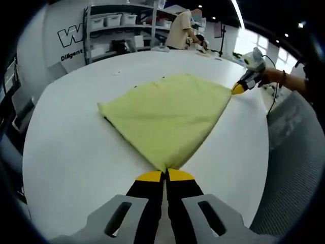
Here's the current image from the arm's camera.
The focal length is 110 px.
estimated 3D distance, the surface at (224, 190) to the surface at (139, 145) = 14 cm
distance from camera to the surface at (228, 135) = 18 cm
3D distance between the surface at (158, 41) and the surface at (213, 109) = 351 cm
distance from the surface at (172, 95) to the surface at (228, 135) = 16 cm
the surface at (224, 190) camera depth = 11 cm
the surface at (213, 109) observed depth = 23 cm
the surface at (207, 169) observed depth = 14 cm
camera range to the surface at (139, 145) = 15 cm
